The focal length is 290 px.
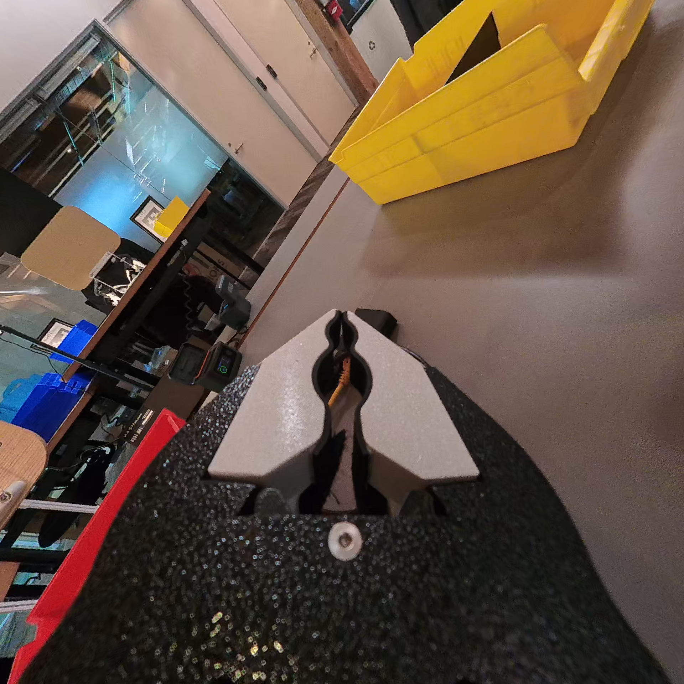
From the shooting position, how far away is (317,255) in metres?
0.544

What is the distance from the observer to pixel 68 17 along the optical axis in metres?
2.663

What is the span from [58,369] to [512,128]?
4.228m

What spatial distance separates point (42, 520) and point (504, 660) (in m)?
3.115

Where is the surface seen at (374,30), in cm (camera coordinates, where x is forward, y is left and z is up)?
(340.8, -38.7, 369.9)

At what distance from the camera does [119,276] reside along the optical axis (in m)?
1.796

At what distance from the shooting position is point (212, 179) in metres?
3.618

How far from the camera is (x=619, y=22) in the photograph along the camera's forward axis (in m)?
0.219

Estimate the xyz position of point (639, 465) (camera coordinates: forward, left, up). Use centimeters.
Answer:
(13.0, -13.5, -5.6)

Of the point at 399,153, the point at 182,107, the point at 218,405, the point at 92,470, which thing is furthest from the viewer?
the point at 182,107

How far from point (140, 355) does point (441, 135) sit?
4474mm

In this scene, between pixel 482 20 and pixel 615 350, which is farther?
pixel 482 20

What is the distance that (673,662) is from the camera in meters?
0.100

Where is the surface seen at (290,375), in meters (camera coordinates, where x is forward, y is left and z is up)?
(0.092, 0.017, -0.011)

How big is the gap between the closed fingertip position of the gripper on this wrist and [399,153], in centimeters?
29.6

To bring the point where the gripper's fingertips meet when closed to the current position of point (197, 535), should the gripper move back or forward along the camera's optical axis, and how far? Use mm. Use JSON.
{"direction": "back", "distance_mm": 100}

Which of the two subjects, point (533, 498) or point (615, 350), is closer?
point (533, 498)

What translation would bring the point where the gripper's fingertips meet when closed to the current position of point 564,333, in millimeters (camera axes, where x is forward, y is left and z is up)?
(28, -139, -10)

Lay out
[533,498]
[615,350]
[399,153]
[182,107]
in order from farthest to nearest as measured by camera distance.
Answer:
[182,107], [399,153], [615,350], [533,498]

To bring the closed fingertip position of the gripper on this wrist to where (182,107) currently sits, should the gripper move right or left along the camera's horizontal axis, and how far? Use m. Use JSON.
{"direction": "left", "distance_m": 1.790}

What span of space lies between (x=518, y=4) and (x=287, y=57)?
16.381 ft

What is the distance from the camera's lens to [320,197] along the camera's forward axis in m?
0.735

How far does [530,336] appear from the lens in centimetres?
19.4

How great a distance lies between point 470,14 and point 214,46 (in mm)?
4616

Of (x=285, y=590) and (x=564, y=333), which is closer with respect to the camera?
(x=285, y=590)

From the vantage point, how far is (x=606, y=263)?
18.5cm

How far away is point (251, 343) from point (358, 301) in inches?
10.30
